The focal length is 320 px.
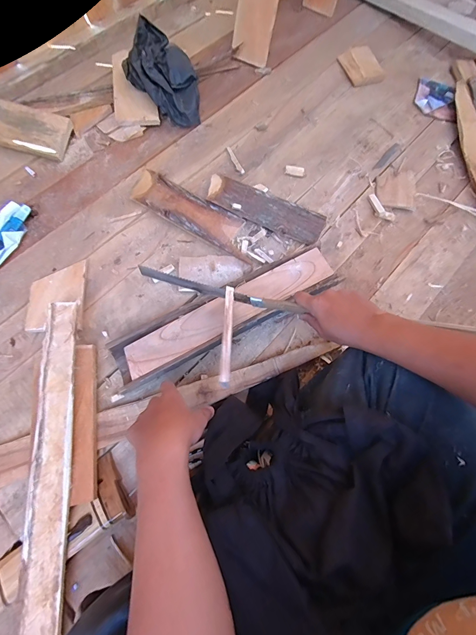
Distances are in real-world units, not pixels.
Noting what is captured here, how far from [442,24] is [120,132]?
2.874ft

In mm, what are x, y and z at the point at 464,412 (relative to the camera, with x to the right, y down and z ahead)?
(256, 107, 360)

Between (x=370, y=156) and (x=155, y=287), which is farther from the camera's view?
(x=370, y=156)

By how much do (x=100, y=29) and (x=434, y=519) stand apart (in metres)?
1.231

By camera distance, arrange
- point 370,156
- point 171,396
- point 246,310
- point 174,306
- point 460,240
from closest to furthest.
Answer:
point 171,396
point 246,310
point 174,306
point 460,240
point 370,156

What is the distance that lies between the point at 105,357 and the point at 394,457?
18.30 inches

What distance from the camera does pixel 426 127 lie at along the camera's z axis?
2.543 ft

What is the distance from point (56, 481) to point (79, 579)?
0.151 m

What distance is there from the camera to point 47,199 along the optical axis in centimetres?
67.5

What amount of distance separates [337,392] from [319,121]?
0.684 meters

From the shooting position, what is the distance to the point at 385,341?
1.230 feet

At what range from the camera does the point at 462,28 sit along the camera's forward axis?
798mm

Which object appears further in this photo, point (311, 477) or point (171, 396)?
point (171, 396)

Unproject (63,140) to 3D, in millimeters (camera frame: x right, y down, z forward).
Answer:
(-382, -389, 698)

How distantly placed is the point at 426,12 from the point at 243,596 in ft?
4.289

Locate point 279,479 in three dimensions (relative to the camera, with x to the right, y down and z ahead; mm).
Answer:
(49, 191, 374)

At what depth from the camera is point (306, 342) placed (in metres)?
0.582

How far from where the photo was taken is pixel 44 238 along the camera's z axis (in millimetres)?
645

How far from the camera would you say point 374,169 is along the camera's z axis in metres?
0.725

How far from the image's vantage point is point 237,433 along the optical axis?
444mm

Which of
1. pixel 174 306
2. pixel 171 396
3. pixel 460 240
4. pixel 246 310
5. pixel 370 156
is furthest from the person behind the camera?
pixel 370 156

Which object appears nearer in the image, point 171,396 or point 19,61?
point 171,396

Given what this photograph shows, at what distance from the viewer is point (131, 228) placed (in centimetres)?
65.7
